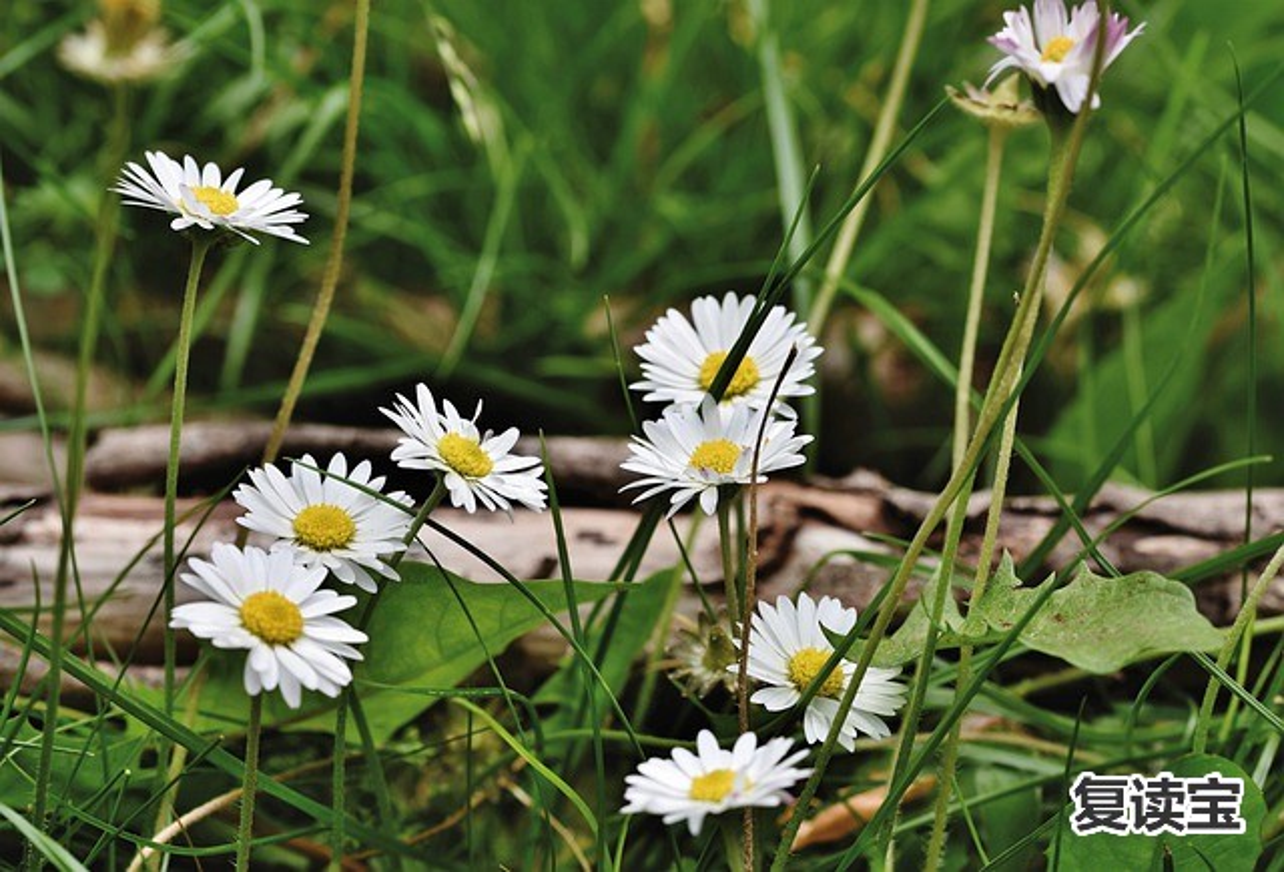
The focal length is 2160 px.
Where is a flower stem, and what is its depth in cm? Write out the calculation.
Position in the image: (179, 442)
Edge pixels: (167, 710), (199, 237)
Span in the image = sqrt((199 - 167)**2 + (710 - 237)**2) = 474 px
True span ~ 6.1 cm
Depth = focal length * true span / span in the image = 2160 * 6.1 / 474 = 27.8 cm
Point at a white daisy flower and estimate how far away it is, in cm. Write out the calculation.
Position in the image: (209, 199)
Edge pixels: (121, 177), (305, 219)
Span in the image = sqrt((305 - 121)**2 + (219 - 177)**2) = 189 px
True span ~ 2.4 cm
Depth = focal length * true span / span in the image = 2160 * 2.4 / 189 = 27.4 cm
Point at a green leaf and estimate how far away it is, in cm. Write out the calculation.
Position in the image: (1102, 618)
Edge pixels: (976, 606), (1220, 632)
Span in the image = sqrt((1220 - 976)**2 + (632 - 606)**2) = 245 px
True span ~ 3.1 cm
Depth = focal length * true span / span in the image = 2160 * 3.1 / 245 = 27.3 cm
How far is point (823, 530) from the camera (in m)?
0.391
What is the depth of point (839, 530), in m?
0.392
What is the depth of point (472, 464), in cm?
27.6
